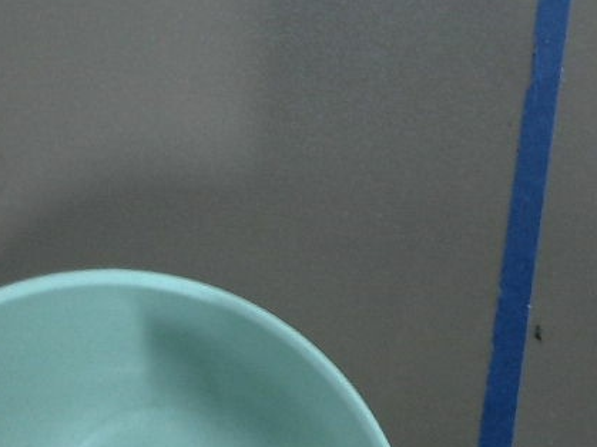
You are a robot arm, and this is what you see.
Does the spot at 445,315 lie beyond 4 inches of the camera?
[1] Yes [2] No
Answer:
[1] Yes
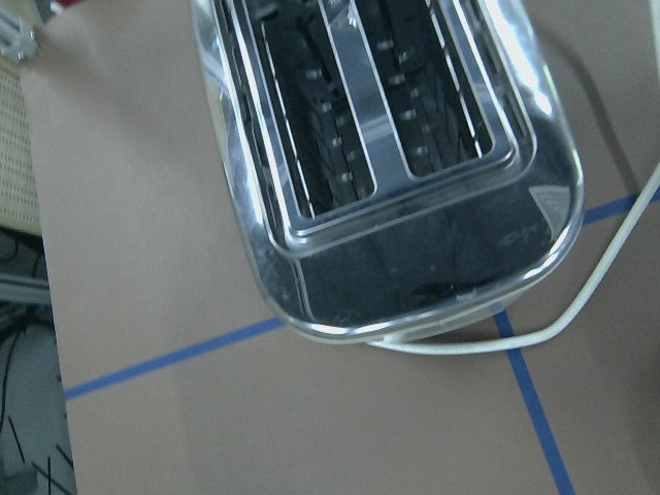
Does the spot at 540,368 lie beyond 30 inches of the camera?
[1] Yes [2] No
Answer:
[2] No
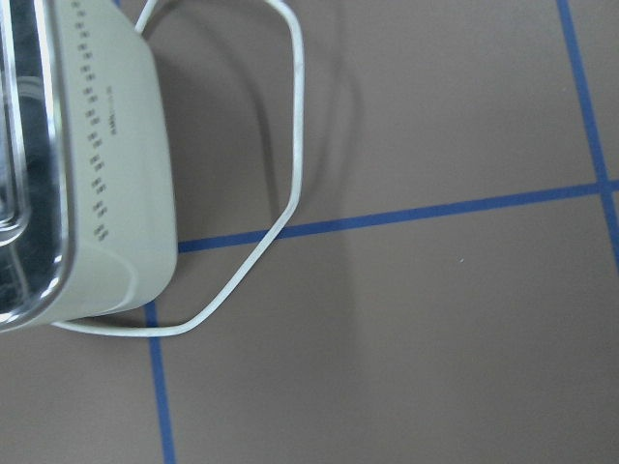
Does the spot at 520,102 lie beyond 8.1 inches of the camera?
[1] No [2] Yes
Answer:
[2] Yes
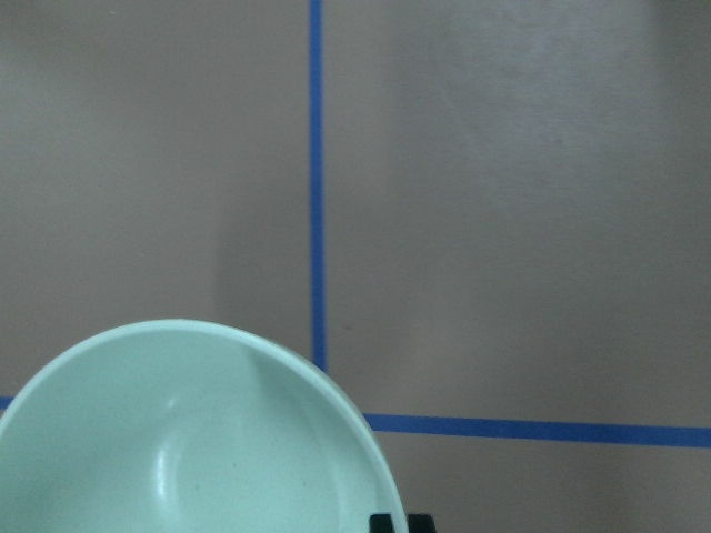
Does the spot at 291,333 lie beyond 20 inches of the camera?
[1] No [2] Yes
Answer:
[1] No
